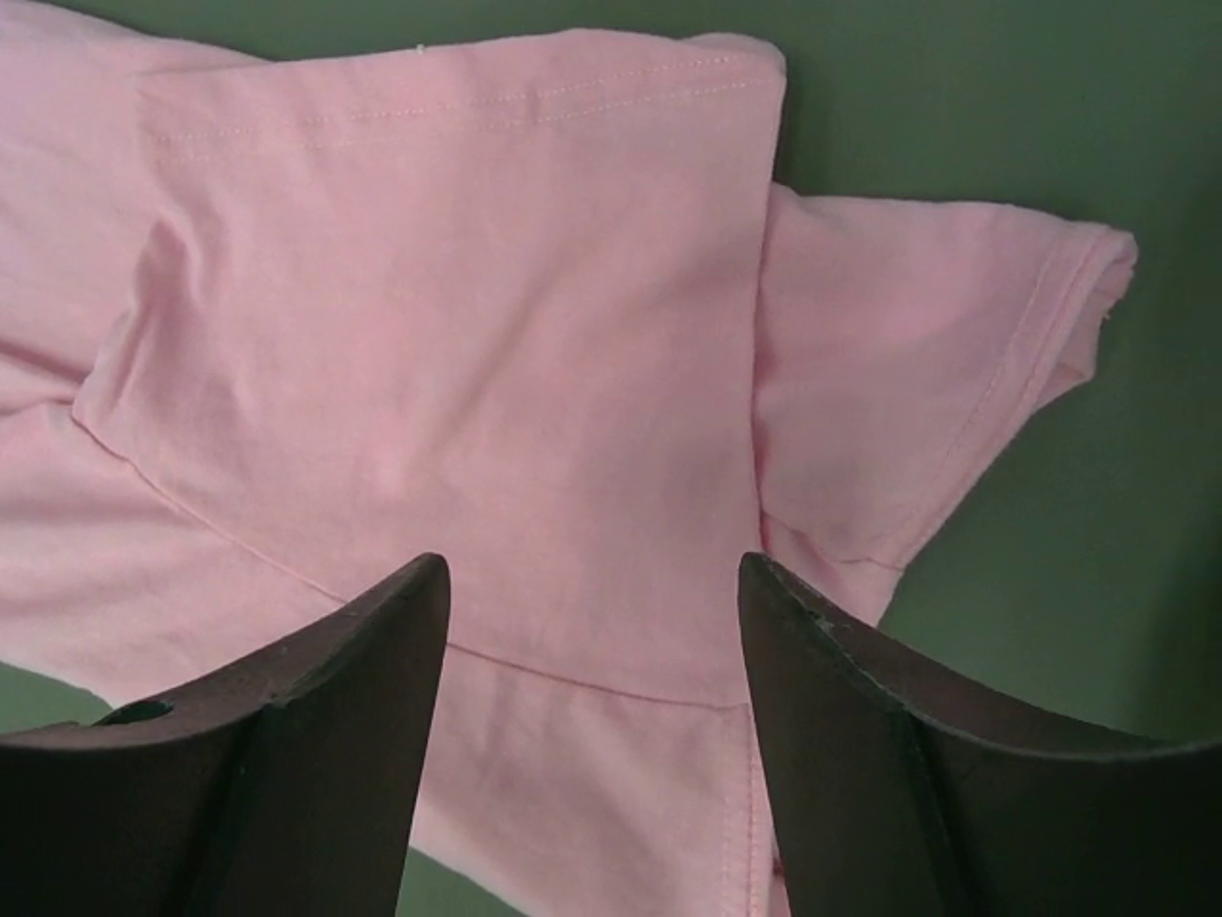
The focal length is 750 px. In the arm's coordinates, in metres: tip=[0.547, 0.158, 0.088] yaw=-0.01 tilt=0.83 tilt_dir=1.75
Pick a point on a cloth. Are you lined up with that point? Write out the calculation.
Cloth: pixel (489, 304)
Going straight down, the gripper lands at: (636, 526)
Error right in the image ≈ -0.041 m
Error up in the image ≈ 0.061 m
Image right, in the arm's axes = (cos(yaw), sin(yaw)) = (cos(-0.01), sin(-0.01)) = (1.000, -0.010)
Image up, in the arm's axes = (-sin(yaw), cos(yaw)) = (0.010, 1.000)
Move = error right × image right + error up × image up = -0.041 × (1.000, -0.010) + 0.061 × (0.010, 1.000) = (-0.040, 0.061) m
Goal = tip + move = (0.547, 0.158) + (-0.040, 0.061) = (0.507, 0.219) m
Distance to move = √((-0.040)² + 0.061²) = 0.073 m
Lined up (within 0.02 m)? 0.073 ≥ 0.02, so no
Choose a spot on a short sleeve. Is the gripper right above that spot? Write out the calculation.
Short sleeve: pixel (923, 325)
Going straight down, the gripper lands at: (636, 526)
Error right in the image ≈ 0.072 m
Error up in the image ≈ 0.053 m
Image right, in the arm's axes = (cos(yaw), sin(yaw)) = (cos(-0.01), sin(-0.01)) = (1.000, -0.010)
Image up, in the arm's axes = (-sin(yaw), cos(yaw)) = (0.010, 1.000)
Move = error right × image right + error up × image up = 0.072 × (1.000, -0.010) + 0.053 × (0.010, 1.000) = (0.073, 0.052) m
Goal = tip + move = (0.547, 0.158) + (0.073, 0.052) = (0.620, 0.210) m
Distance to move = √(0.073² + 0.052²) = 0.090 m
Lined up (within 0.02 m)? 0.090 ≥ 0.02, so no
